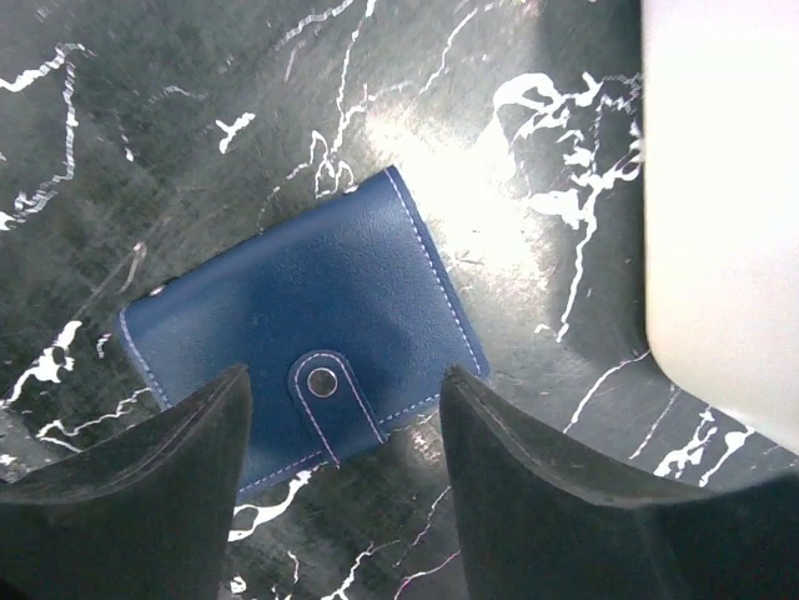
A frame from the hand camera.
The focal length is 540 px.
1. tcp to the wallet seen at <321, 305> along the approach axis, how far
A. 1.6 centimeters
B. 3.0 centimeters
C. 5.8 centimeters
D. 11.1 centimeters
B
